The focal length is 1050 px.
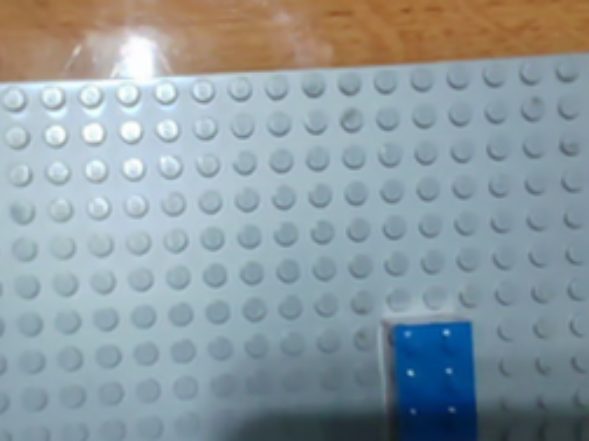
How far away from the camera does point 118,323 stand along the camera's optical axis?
0.225m

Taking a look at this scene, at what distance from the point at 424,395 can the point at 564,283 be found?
0.148ft

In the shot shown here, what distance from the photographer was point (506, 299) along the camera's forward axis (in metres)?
0.234

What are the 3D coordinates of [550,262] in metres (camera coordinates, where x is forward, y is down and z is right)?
(0.236, 0.009, 0.057)

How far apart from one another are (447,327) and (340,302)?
2.5 centimetres

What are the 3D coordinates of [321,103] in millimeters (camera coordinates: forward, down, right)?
(232, -25, 6)

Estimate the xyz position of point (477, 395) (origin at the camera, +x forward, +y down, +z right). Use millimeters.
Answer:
(232, 39, 40)

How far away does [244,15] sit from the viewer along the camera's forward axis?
233 mm

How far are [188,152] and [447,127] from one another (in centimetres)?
5.7

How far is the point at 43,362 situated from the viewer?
0.223m

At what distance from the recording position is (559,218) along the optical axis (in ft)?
0.776

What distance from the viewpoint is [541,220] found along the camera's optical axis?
236 millimetres

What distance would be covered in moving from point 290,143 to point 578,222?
0.217 feet

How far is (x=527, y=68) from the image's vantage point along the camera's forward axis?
0.237 meters

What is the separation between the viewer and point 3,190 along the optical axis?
22.5 cm

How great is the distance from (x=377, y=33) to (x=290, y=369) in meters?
0.077

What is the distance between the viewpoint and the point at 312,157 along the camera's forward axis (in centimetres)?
23.2

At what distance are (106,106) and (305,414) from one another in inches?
3.13
